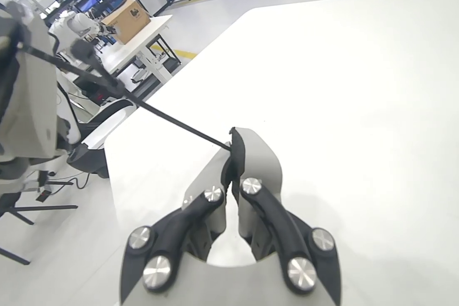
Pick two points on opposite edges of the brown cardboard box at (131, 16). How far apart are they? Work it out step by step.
Actual size ≈ 28.4 cm
Opposite edges: (116, 29), (142, 8)
Apparent size = √((142 - 116)² + (29 - 8)²) = 33 px
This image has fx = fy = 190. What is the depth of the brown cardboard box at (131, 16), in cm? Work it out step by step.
Depth = focal length × actual size / apparent size = 190 × 28.4 / 33 = 163.5 cm
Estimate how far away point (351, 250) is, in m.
0.156
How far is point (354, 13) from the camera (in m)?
0.316
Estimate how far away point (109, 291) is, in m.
1.051
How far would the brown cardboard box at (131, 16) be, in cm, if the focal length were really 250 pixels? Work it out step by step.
Depth = focal length × actual size / apparent size = 250 × 28.4 / 33 = 215.2 cm
